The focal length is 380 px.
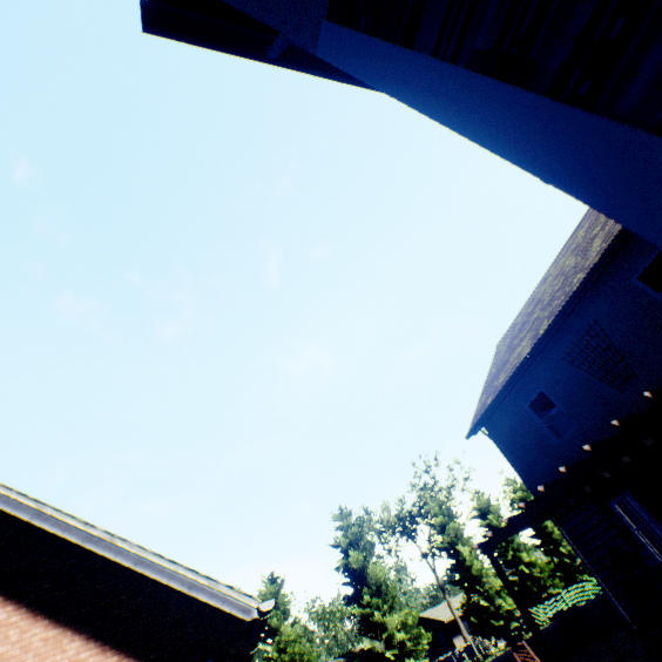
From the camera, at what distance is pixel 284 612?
26699 millimetres

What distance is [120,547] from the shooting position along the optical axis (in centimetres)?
675

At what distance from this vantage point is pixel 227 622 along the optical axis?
6603 millimetres

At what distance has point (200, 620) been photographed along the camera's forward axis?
21.5 feet

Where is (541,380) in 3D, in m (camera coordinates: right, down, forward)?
(6.76, 1.63, 11.66)

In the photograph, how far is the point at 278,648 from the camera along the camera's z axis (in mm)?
24432

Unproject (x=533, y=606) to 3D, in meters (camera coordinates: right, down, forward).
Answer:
(18.22, 24.82, 31.88)

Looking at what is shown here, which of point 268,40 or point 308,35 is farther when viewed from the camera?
point 268,40

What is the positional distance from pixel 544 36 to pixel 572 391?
40.3ft

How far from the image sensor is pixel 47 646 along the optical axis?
19.5 feet

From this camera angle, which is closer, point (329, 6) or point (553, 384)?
point (329, 6)

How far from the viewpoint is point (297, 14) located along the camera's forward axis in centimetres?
198

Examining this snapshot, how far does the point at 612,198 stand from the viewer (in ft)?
2.10

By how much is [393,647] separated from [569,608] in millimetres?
23602

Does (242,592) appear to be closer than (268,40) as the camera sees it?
No

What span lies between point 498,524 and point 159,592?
128 feet

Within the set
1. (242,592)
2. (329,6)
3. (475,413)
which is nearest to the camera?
(329,6)

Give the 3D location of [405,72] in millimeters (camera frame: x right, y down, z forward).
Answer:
(228, -776, 1159)

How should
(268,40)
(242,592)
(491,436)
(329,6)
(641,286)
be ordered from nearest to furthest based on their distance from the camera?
(329,6), (268,40), (242,592), (641,286), (491,436)

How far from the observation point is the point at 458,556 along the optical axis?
108 ft

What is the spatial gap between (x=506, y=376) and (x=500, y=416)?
4.95ft

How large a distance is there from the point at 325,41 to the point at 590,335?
446 inches

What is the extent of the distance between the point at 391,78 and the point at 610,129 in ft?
2.62
